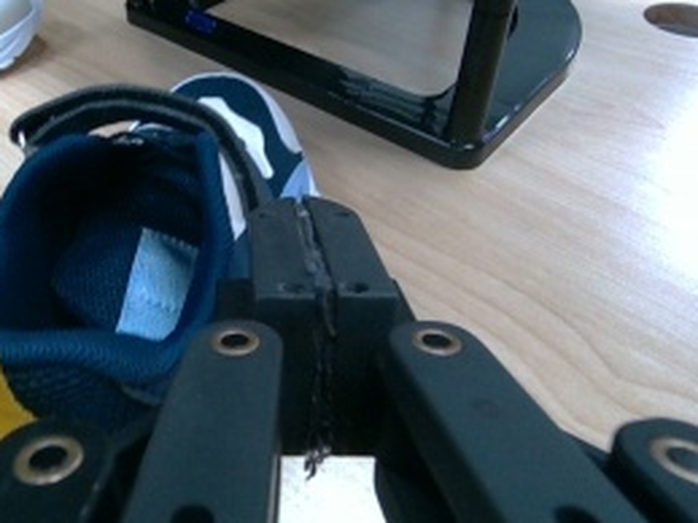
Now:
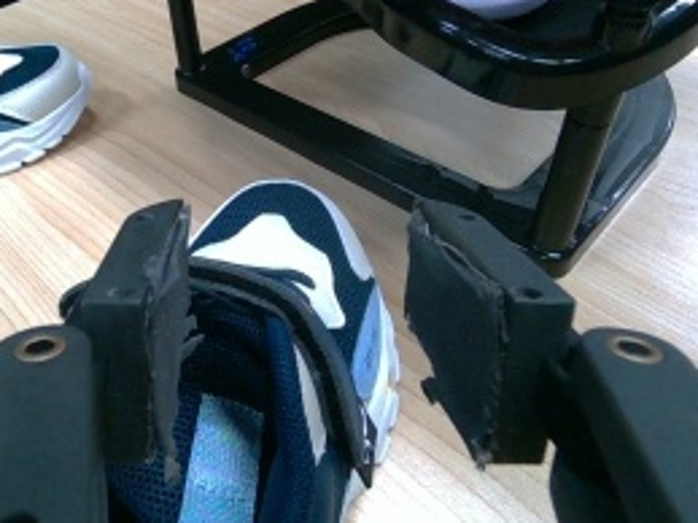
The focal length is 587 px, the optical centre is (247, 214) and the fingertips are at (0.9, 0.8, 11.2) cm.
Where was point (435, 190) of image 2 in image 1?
[363, 99]
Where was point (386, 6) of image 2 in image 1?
out of view
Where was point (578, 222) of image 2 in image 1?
[488, 116]
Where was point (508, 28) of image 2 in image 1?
out of view
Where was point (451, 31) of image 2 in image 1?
out of view
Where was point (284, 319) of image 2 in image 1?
[211, 133]
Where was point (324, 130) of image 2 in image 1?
[267, 52]
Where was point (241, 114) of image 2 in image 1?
[188, 40]
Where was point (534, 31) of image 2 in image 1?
out of view
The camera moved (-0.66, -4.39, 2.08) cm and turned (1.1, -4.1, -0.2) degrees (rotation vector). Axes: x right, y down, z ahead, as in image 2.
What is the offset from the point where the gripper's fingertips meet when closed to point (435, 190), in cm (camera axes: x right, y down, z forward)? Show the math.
Match in image 1: (363, 99)
Lens distortion: small
Without the rotation = (363, 99) rotated by (-1.1, 4.1, 0.2) degrees = (407, 109)
Shift in y = 109 - 190 = -81 px
Pixels from centre = 109 - 214 = -105 px
Depth = (focal length · move down - pixels from centre · move ahead) / shift = (587 · (-4.39) - (-105) · 2.08) / (-81) = (-2576.93 - (-218.4)) / (-81) = -2358.53 / (-81) = 29.1 cm
Right of the camera = (x - centre x) · depth / focal length = (435 - 247) · 29.1 / 587 = 9.3 cm
Down from the camera = (y - centre y) · depth / focal length = (190 - 214) · 29.1 / 587 = -1.2 cm
Offset = (right, down, depth) - fingertips = (9.3, -1.2, 29.1) - (0.9, 0.8, 11.2) = (8.4, -2.0, 17.9) cm
Between the fingers? no
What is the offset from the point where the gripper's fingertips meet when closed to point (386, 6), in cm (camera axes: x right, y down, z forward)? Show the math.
Match in image 1: out of view, so can't triangulate
Depth by eye ≈ 23.2 cm
Right of the camera = (x - centre x) · depth / focal length = (386 - 247) · 23.2 / 587 = 5.5 cm
Down from the camera = (y - centre y) · depth / focal length = (6 - 214) · 23.2 / 587 = -8.2 cm
Offset = (right, down, depth) - fingertips = (5.5, -8.2, 23.2) - (0.9, 0.8, 11.2) = (4.6, -9.0, 12.0) cm
Between the fingers? no
